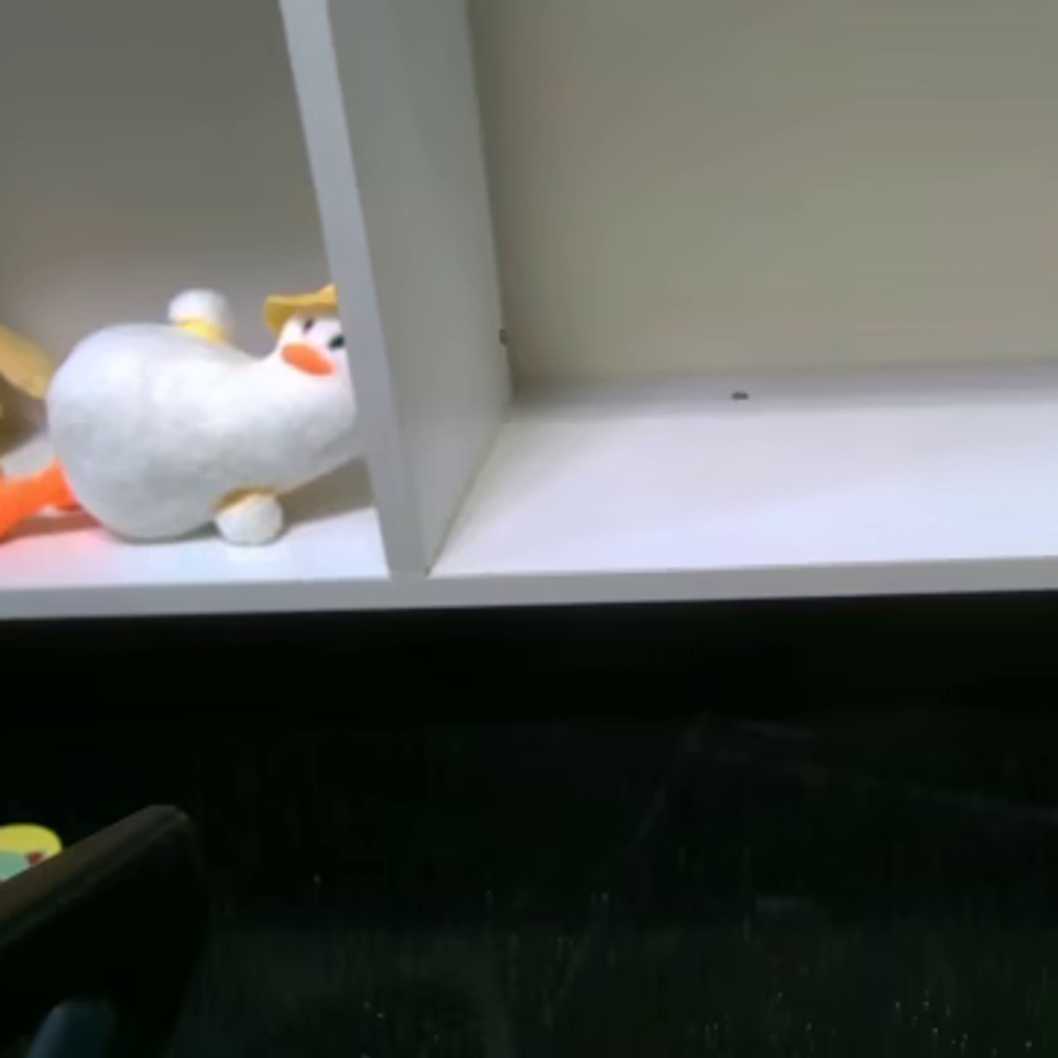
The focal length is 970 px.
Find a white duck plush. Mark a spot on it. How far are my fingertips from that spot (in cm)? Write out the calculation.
Where the fingertips would meet: at (665, 834), depth ≈ 9.9 cm
White duck plush: at (201, 427), depth ≈ 32.4 cm
Forward = object depth - fingertip depth = 32.4 - 9.9 = 22.5 cm
Right of the fingertips ≈ -15.6 cm
Down from the fingertips ≈ -6.8 cm
Straight-line distance = sqrt(forward^2 + right^2 + down^2) = sqrt(22.5^2 + (-15.6)^2 + (-6.8)^2) = 28.2 cm
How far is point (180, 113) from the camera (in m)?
0.391
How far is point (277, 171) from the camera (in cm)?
40.0
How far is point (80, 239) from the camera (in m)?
0.412
